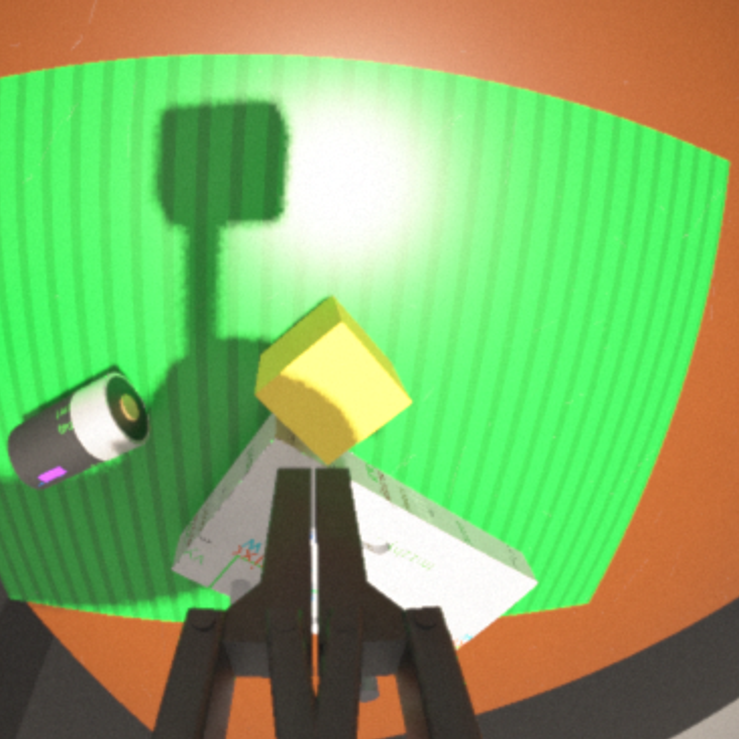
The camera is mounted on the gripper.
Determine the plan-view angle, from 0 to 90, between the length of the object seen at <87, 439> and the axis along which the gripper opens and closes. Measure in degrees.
24 degrees

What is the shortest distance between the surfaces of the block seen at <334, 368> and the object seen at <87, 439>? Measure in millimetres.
57 millimetres

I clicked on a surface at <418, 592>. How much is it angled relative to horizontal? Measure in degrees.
0 degrees

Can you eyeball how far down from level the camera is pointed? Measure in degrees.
66 degrees

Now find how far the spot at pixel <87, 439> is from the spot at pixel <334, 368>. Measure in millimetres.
103 millimetres

